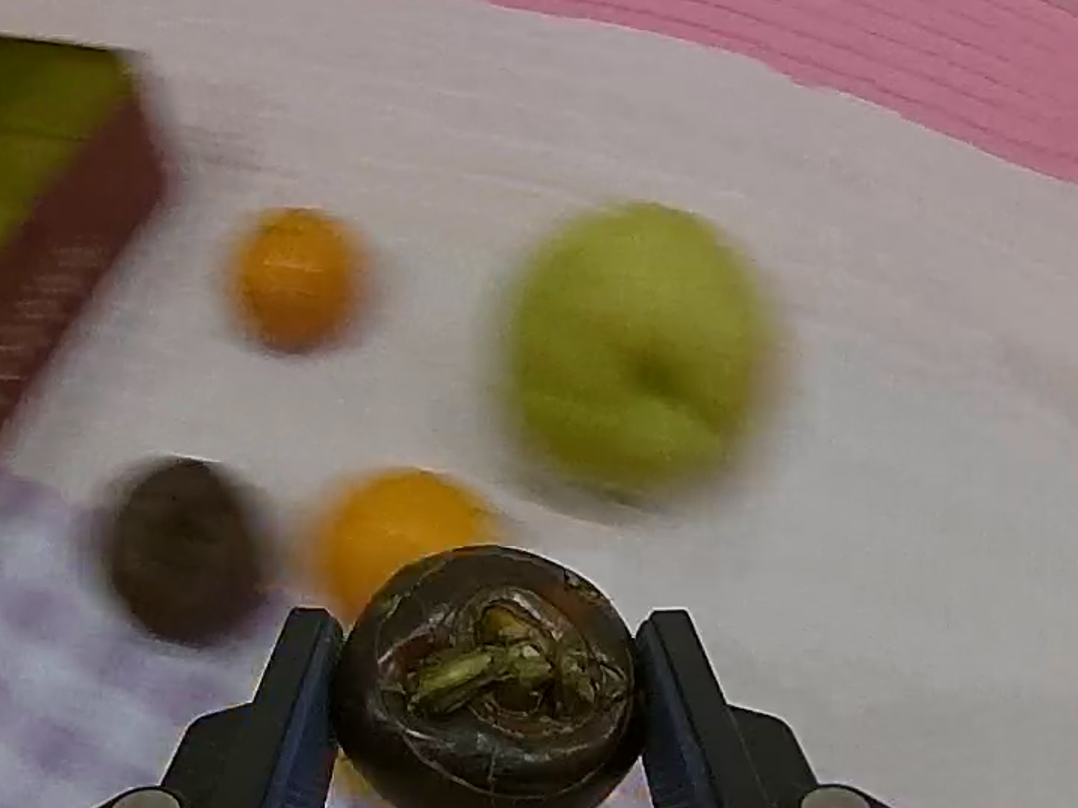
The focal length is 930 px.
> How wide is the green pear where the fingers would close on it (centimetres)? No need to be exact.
6
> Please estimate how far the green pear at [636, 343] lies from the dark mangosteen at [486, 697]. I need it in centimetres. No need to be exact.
10
